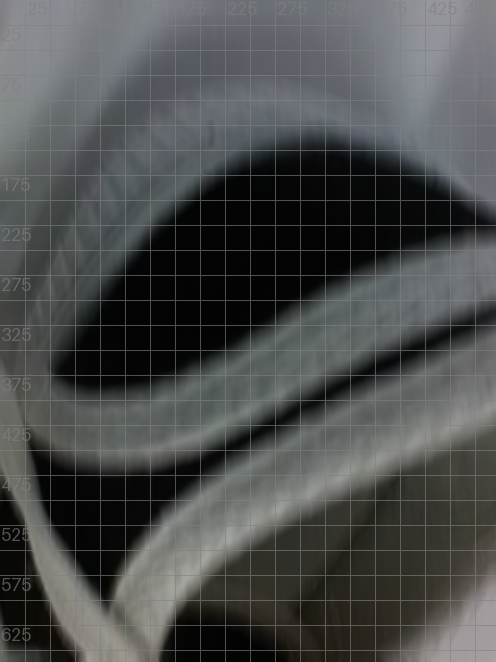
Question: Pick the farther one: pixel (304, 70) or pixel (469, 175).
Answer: Pixel (469, 175)

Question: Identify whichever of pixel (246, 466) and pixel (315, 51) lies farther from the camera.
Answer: Pixel (315, 51)

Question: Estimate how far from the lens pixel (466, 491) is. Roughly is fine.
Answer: 8 cm

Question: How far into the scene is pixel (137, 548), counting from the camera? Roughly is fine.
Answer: 7 cm

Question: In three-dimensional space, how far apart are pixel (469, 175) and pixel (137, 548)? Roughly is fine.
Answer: 12 cm

